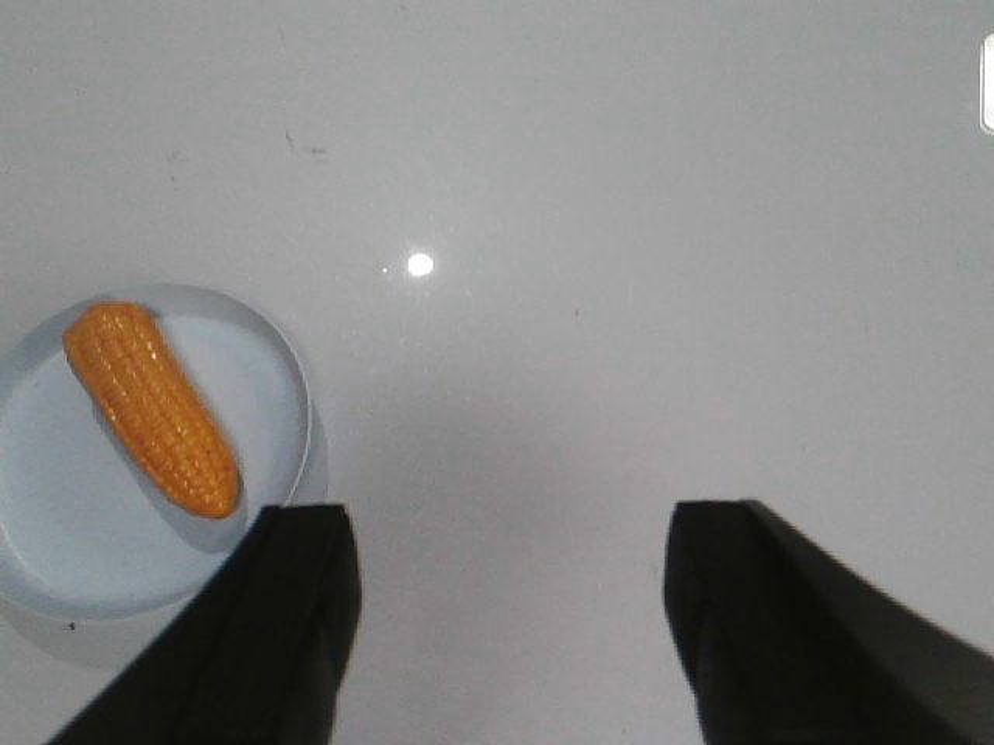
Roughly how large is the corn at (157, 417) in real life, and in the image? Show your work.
Actual span ≈ 12.9 cm
Opposite edges: (90, 306), (218, 517)
Span in pixels = √((218 - 90)² + (517 - 306)²) = 247 px
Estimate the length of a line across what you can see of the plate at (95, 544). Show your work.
Actual span ≈ 17.4 cm
Opposite edges: (156, 286), (156, 607)
Span in pixels = 607 - 286 = 321 px
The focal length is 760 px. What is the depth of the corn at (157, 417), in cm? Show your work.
Depth = focal length × actual span / span in pixels = 760 × 12.9 / 247 = 39.7 cm
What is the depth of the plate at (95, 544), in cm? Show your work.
Depth = focal length × actual span / span in pixels = 760 × 17.4 / 321 = 41.2 cm
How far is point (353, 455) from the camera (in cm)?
41.1
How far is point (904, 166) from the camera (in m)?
0.480
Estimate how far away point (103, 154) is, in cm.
49.0
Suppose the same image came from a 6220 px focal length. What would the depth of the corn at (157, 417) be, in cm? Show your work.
Depth = focal length × actual span / span in pixels = 6220 × 12.9 / 247 = 324.9 cm
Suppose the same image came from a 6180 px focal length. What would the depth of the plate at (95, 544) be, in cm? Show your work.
Depth = focal length × actual span / span in pixels = 6180 × 17.4 / 321 = 335.0 cm
